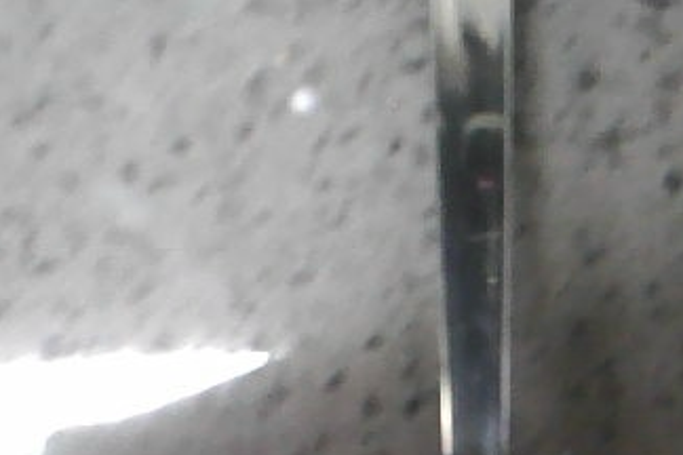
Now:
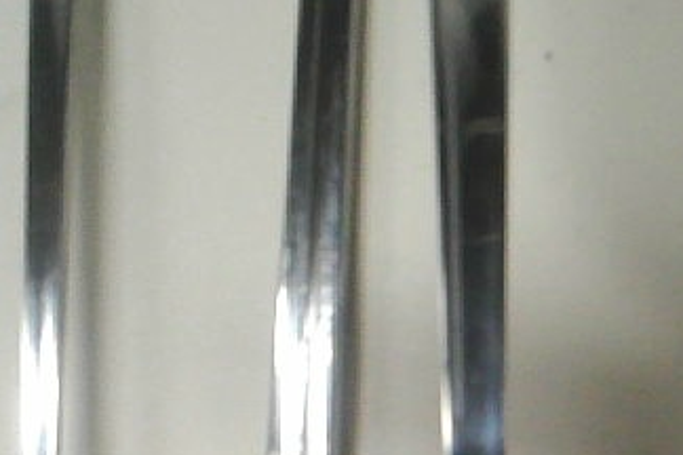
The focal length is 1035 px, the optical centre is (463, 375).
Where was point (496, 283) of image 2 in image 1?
moved
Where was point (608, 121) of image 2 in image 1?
out of view
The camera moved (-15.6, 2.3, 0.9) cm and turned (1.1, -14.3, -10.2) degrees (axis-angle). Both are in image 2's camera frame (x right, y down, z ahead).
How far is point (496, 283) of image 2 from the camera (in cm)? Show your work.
Match in image 1: it moved, so can't triangulate
Depth by eye ≈ 11.0 cm
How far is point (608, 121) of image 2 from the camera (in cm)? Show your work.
Match in image 1: out of view, so can't triangulate
Depth by eye ≈ 14.8 cm
